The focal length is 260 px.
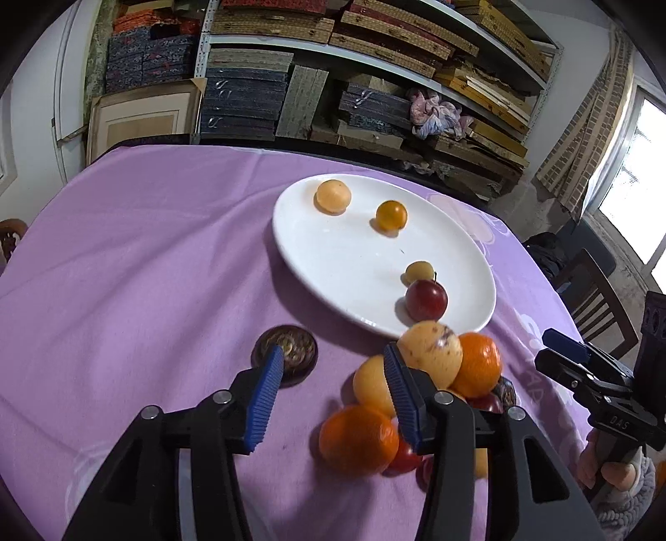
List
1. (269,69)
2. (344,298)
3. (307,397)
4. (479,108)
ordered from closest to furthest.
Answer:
(307,397)
(344,298)
(269,69)
(479,108)

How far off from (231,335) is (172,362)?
1.91 inches

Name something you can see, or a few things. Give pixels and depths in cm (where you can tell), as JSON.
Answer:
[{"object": "speckled yellow fruit", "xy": [431, 351], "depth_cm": 13.6}, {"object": "dark round disc", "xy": [289, 358]}]

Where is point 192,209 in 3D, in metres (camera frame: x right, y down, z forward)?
(-0.168, -0.088, 0.262)

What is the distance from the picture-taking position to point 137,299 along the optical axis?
0.168 metres

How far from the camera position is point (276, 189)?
309 millimetres

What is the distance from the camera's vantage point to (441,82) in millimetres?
921

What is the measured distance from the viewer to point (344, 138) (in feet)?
3.695

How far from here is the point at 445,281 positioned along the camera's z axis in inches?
11.08

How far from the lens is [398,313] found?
225mm

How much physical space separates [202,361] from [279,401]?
0.058 m

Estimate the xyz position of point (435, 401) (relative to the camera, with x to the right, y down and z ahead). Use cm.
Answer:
(3.3, 3.8, 7.3)

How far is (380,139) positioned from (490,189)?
804mm

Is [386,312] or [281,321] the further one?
[386,312]

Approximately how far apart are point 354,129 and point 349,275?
1142mm

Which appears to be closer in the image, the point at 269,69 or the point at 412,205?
the point at 412,205

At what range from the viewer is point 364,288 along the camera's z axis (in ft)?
0.781

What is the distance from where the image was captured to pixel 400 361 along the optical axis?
9.9 cm
